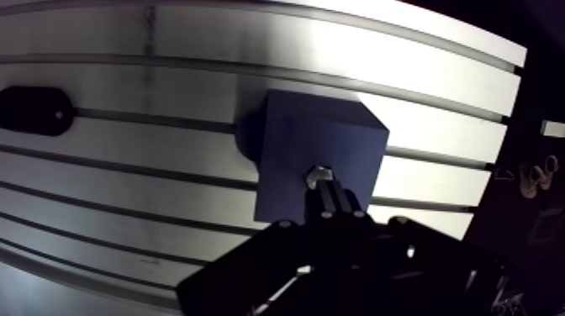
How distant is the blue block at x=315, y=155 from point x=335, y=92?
7.7 cm
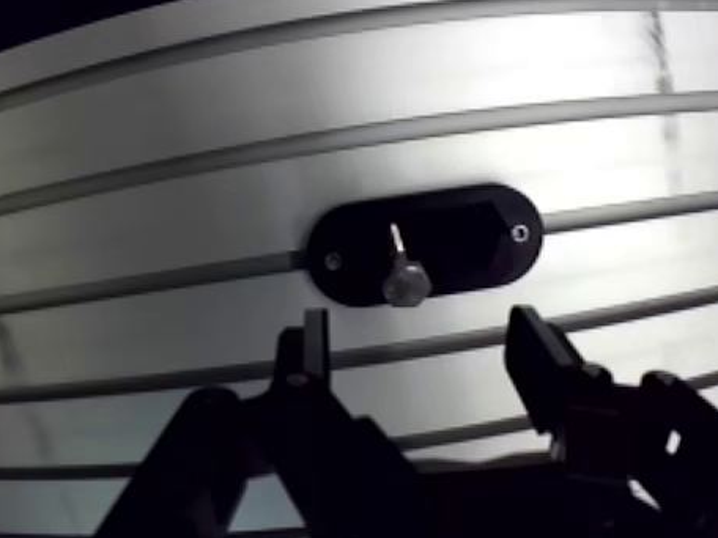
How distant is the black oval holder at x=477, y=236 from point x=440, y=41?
8.5 cm
